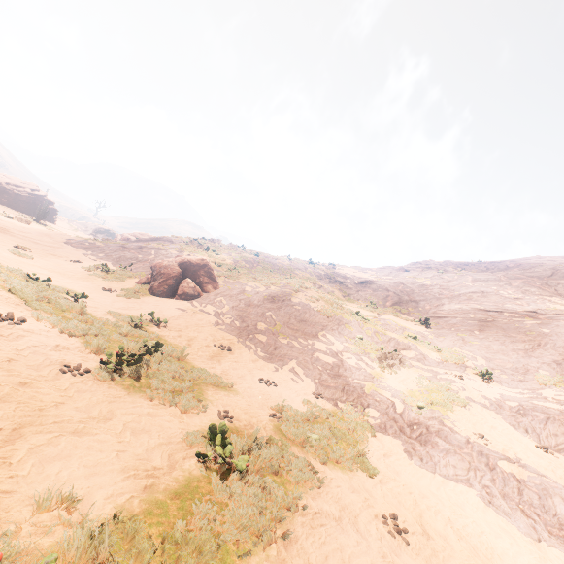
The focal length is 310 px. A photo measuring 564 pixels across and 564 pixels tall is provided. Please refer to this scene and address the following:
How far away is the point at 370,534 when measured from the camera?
4928 millimetres

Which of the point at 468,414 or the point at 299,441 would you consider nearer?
the point at 299,441

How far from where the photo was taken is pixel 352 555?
4297 mm

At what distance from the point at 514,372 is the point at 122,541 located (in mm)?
15954

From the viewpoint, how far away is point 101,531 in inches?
123

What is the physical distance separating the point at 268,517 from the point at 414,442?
624 centimetres

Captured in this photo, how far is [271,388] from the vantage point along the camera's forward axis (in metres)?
10.2

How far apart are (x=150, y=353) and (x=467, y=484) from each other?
8.73 m

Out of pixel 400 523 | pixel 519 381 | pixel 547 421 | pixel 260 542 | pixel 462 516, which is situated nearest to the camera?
pixel 260 542

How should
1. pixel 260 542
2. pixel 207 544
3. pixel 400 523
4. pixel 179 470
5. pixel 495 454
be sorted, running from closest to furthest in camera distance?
pixel 207 544 → pixel 260 542 → pixel 179 470 → pixel 400 523 → pixel 495 454

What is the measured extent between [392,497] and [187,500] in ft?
14.4

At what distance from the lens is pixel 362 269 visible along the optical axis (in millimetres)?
40105

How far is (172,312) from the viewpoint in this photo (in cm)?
1466

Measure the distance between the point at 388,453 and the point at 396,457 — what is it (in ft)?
0.68

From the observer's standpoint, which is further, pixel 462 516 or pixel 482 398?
pixel 482 398

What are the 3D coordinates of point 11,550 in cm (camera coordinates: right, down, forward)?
(-219, 218, 264)

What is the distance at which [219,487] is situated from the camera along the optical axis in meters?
4.39

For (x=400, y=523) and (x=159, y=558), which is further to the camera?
(x=400, y=523)

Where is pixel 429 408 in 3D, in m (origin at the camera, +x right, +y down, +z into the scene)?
(4.78, 4.08, 9.95)

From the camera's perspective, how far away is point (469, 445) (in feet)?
27.6

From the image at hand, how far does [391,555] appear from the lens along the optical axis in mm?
4644

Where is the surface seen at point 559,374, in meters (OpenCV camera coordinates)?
(12.03, 4.00, 13.11)

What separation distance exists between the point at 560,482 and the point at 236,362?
9599 mm
